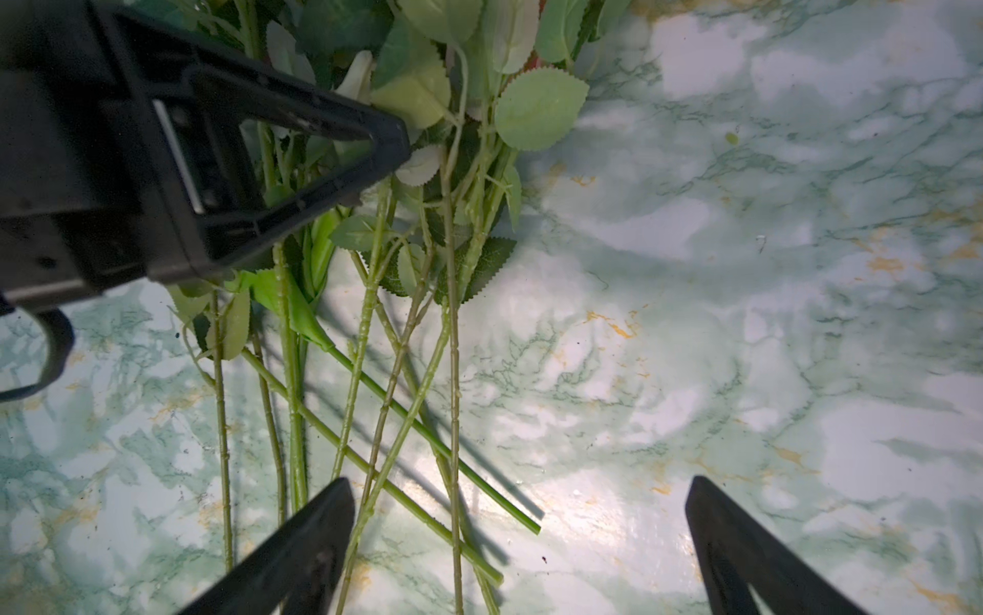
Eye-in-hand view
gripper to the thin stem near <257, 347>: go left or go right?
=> Left.
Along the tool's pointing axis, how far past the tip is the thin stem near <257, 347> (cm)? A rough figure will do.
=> 14 centimeters.
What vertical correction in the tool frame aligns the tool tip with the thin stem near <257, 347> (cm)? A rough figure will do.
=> Down: 5 centimeters.
